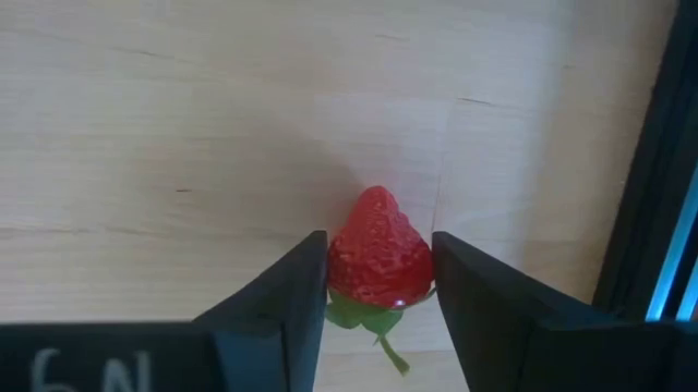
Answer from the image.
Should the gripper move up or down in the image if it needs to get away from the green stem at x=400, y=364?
up
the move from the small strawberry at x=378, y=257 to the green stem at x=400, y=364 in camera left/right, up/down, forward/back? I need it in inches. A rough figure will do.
right: 0, then down: 2, then forward: 1
